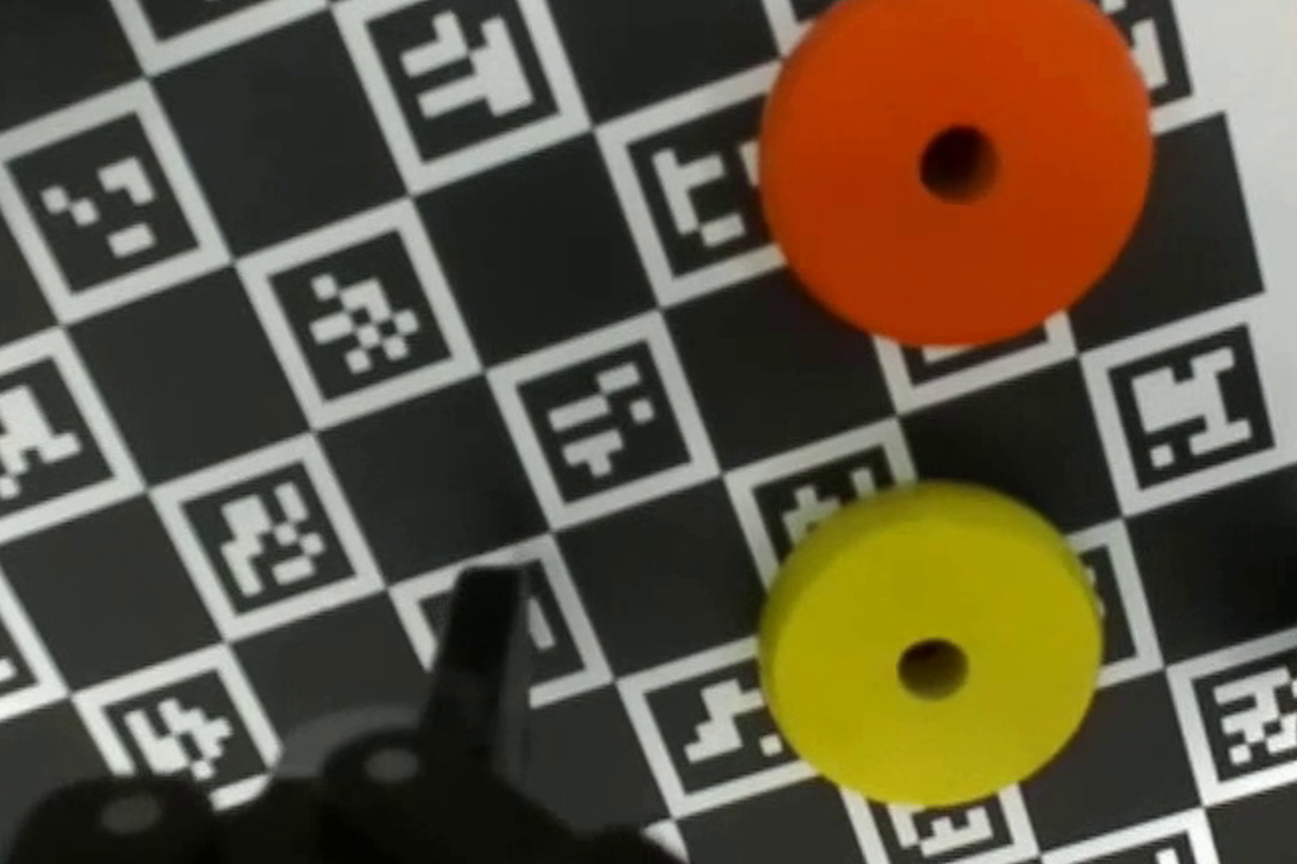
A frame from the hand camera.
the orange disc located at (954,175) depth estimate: 14 centimetres
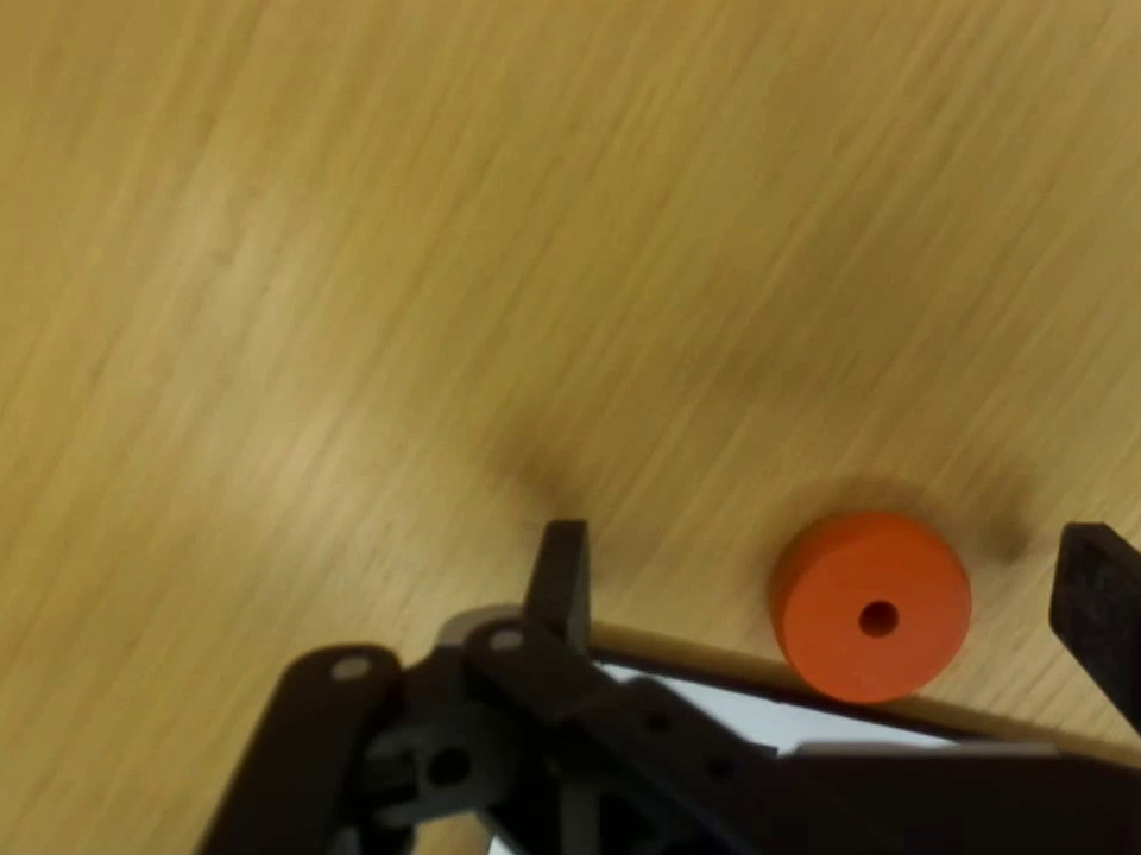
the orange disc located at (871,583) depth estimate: 16 centimetres
